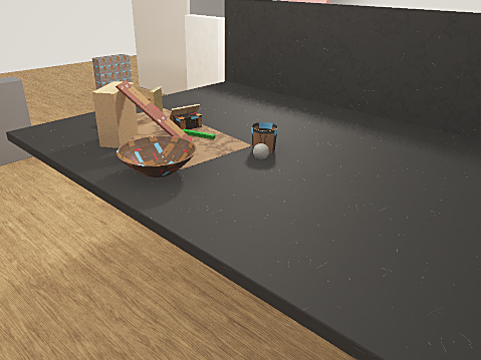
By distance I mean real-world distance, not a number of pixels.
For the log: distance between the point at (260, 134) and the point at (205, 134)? 0.20 metres
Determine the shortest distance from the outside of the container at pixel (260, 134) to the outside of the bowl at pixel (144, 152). 0.18 metres
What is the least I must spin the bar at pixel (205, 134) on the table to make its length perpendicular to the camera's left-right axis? 67°
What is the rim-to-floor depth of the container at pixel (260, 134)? 0.06 metres
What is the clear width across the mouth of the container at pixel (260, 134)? 0.07 metres
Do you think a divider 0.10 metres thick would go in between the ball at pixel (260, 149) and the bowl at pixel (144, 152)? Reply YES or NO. YES
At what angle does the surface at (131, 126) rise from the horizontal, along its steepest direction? 90°
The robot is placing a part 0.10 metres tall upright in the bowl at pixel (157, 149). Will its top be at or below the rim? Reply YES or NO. NO
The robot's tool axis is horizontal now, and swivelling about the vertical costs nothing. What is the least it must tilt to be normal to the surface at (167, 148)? 46°
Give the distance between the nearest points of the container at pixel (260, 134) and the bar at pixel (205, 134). 0.13 metres
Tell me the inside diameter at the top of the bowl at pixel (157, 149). 0.18 metres
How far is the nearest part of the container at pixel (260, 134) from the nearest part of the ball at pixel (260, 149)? 0.01 metres
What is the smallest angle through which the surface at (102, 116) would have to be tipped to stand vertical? 0°
